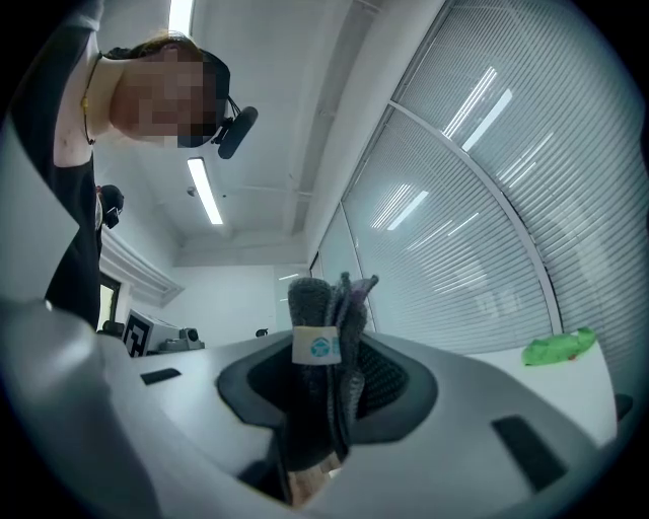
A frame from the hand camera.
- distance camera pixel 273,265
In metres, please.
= 2.707
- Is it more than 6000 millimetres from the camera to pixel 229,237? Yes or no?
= No
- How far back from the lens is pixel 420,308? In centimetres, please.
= 74.5
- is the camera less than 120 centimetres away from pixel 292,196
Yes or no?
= No
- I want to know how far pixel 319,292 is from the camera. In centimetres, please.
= 8.8
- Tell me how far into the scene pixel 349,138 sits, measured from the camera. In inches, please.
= 50.1
